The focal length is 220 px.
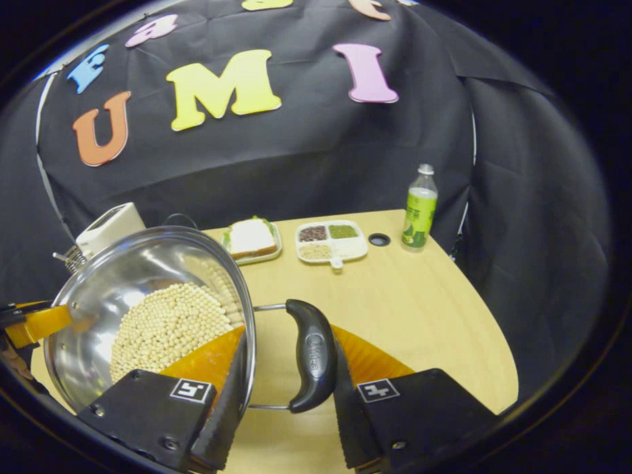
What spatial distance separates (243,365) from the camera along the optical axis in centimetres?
8.9

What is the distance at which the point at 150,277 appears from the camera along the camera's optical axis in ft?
0.652

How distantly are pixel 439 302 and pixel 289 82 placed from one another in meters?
0.767

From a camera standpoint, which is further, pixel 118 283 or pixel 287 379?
pixel 287 379

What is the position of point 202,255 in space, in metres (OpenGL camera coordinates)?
(-0.102, -0.019, -0.179)

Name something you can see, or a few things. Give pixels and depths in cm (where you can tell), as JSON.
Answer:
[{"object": "small black ring", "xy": [378, 239]}, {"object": "wooden table", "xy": [431, 300], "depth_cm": 35.2}, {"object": "divided tray", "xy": [331, 241], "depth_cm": 51.2}, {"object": "green bottle", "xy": [420, 207], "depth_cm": 41.2}, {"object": "sandwich plate", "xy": [249, 239], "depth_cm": 50.3}, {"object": "pot", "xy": [121, 287], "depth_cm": 18.1}]

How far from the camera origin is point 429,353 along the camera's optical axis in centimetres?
25.8

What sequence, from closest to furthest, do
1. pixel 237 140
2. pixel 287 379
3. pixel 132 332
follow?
pixel 132 332 < pixel 287 379 < pixel 237 140

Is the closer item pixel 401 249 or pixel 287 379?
pixel 287 379

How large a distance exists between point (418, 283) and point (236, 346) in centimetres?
38.3

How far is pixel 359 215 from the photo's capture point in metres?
0.650

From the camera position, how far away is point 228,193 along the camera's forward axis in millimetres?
691

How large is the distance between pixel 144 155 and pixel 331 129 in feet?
2.125

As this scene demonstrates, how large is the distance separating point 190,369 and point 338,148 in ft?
2.392

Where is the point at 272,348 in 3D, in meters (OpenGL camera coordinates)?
(-0.060, -0.189, -0.285)

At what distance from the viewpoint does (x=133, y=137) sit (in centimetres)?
48.5

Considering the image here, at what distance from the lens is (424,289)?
0.375 metres

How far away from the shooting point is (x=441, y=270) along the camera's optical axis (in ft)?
1.366
